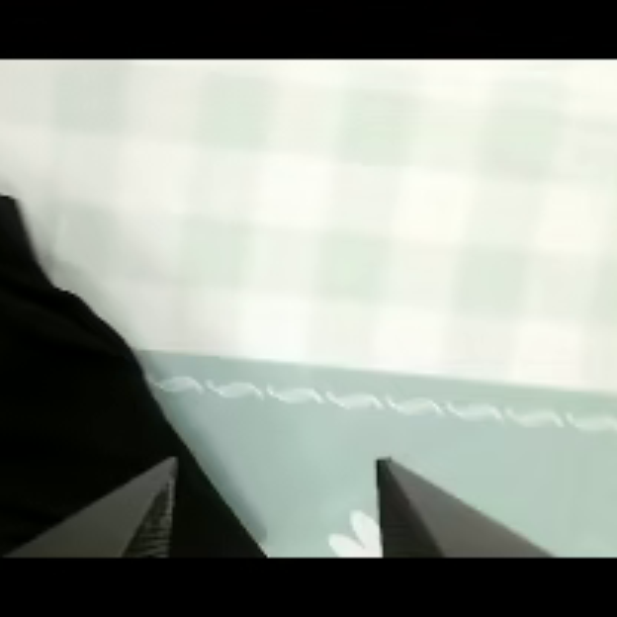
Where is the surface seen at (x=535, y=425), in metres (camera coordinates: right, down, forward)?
(0.134, 0.070, 0.408)

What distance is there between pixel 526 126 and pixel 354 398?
0.18 m

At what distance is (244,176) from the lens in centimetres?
38.7

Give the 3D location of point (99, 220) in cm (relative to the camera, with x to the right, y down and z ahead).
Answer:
(-11.9, -5.0, 38.5)

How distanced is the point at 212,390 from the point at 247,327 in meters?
0.04

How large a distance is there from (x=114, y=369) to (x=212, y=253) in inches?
3.48

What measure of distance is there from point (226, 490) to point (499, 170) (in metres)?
0.24

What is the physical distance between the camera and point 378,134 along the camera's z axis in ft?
1.27

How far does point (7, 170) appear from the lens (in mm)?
380

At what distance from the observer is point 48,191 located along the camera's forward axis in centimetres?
38.3

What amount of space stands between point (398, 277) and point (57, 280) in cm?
19.7

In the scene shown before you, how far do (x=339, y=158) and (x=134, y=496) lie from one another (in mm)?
272

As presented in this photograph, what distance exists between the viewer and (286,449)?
0.40 meters

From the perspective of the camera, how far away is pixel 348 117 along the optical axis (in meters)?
0.39

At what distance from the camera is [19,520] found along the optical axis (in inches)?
15.67

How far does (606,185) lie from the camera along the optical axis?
396mm

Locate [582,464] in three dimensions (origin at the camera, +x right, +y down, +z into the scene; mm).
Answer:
(163, 93, 411)

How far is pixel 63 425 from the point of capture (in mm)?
390
